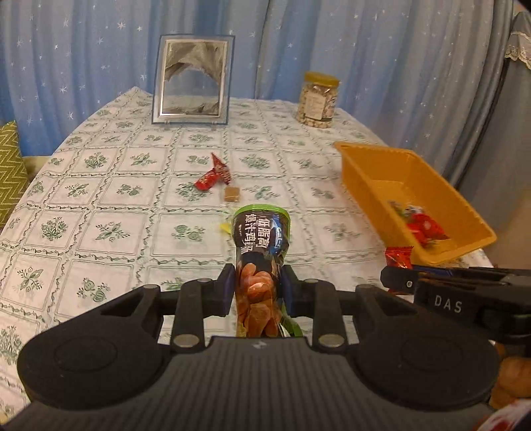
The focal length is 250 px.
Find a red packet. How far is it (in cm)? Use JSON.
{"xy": [222, 169], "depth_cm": 35.6}
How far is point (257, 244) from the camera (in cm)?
16.3
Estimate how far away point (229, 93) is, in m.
0.503
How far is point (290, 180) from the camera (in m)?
0.406
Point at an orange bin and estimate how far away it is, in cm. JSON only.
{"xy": [378, 175], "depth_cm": 44.2}
